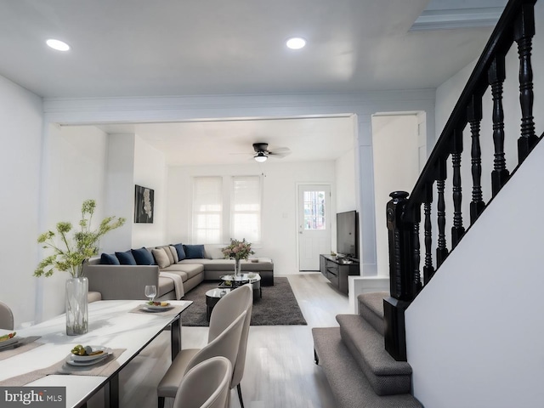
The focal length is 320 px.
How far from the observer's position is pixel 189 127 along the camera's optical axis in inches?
197

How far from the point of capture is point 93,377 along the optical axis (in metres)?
1.27

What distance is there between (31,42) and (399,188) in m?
4.23

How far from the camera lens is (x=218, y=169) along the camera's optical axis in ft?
26.2

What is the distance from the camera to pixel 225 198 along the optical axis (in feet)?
26.0

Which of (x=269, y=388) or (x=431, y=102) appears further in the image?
(x=431, y=102)

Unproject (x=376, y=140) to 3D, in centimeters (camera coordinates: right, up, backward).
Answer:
(173, 105, -530)

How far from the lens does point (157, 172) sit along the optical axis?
6598mm

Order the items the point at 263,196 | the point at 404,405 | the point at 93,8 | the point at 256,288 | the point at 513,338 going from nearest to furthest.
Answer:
the point at 513,338 → the point at 404,405 → the point at 93,8 → the point at 256,288 → the point at 263,196

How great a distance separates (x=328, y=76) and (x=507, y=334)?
277 centimetres

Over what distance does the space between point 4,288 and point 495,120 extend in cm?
420

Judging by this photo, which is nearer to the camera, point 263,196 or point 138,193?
point 138,193

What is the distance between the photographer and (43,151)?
147 inches

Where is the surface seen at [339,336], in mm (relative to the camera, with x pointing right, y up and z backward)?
(597, -1167, -2834)

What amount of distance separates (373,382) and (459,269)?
34.5 inches

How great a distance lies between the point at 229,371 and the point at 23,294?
140 inches

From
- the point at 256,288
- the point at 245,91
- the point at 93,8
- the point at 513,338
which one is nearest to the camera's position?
the point at 513,338

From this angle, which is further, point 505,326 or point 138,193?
point 138,193

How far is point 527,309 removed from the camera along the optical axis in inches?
41.9

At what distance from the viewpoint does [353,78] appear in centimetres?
333

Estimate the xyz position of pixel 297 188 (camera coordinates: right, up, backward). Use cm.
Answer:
(62, 39, -788)

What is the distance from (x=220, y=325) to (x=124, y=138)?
169 inches

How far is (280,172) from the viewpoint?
26.0 ft
